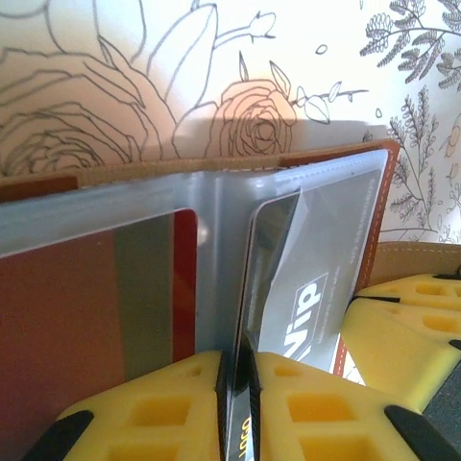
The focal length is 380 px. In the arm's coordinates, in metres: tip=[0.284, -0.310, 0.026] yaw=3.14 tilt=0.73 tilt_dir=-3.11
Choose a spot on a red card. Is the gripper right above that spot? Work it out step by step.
Red card: pixel (36, 317)
Where the gripper would land: (239, 368)
Gap right in the image ≈ -0.039 m
Gap up in the image ≈ 0.034 m
Image right, in the arm's axes = (cos(yaw), sin(yaw)) = (cos(3.14), sin(3.14)) = (-1.000, 0.002)
Image up, in the arm's axes = (-sin(yaw), cos(yaw)) = (-0.002, -1.000)
Move = gap right × image right + gap up × image up = -0.039 × (-1.000, 0.002) + 0.034 × (-0.002, -1.000) = (0.039, -0.034) m
New position = tip + move = (0.284, -0.310) + (0.039, -0.034) = (0.323, -0.344) m
Length of the move = √(0.039² + (-0.034)²) = 0.052 m
Lined up (within 0.02 m)? 0.052 ≥ 0.02, so no
